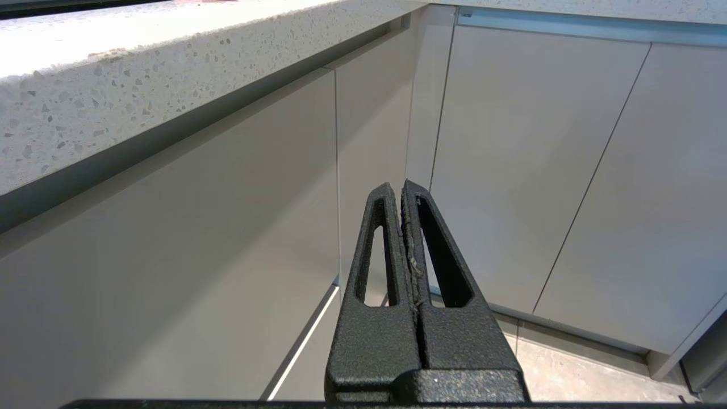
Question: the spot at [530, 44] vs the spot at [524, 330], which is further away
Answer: spot at [524, 330]

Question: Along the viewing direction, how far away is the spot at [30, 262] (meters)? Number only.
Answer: 0.181

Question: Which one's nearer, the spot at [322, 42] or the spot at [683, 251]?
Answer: spot at [322, 42]

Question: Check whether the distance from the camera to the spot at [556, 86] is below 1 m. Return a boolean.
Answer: true

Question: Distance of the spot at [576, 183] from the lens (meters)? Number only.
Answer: 0.750

